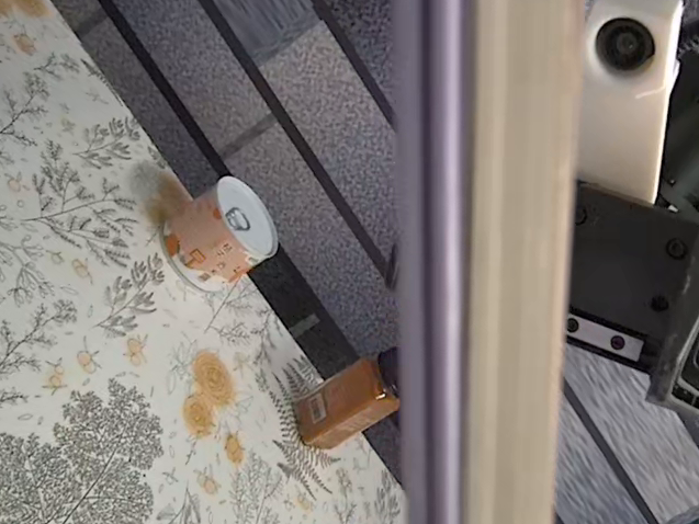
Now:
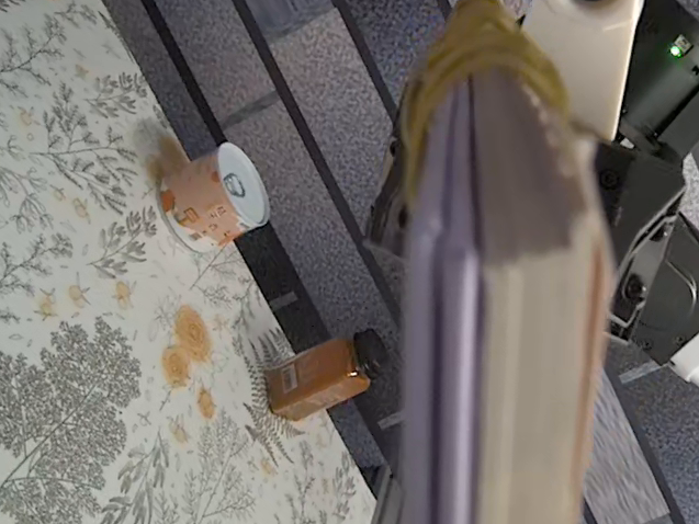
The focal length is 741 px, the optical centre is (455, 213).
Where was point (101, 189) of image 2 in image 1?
[101, 244]
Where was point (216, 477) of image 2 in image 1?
[252, 523]
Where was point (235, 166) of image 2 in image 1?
[237, 199]
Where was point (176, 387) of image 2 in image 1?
[200, 437]
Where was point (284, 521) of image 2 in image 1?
out of view
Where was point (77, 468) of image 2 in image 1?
out of view
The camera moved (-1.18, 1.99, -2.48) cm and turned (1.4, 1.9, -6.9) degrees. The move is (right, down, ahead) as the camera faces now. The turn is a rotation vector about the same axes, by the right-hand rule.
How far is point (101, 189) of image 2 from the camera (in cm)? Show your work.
Same point in image 1: (101, 244)
Lens distortion: small
Without the rotation = (101, 244) rotated by (-1.4, -1.9, 6.9) degrees = (68, 218)
Shift in x = 68 − 101 = -33 px
Pixels from centre = 68 − 455 = -387 px
Depth = (focal length × move right − pixels from centre × move ahead) / shift = (741 × (-1.18) − (-387) × (-2.48)) / (-33) = (-874.38 − 959.76) / (-33) = -1834.14 / (-33) = 55.6 cm
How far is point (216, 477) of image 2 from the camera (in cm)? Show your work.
Same point in image 1: (252, 523)
Lens distortion: small, but non-square pixels can throw off triangulation
Depth by eye ≈ 55.5 cm
